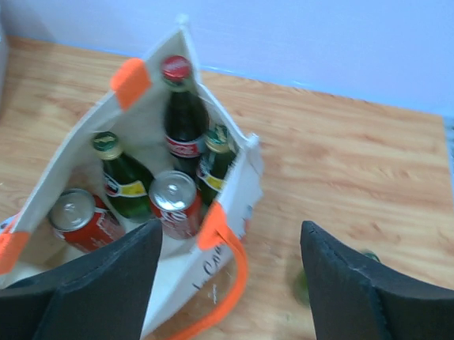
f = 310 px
The red can at 81,219 lies at roughly 34.9 centimetres from the camera.
In reality, the red cap is 2.6 centimetres wide.
Comparing how far the bottle at 127,178 and the red cap are from the camera, the farther is the bottle.
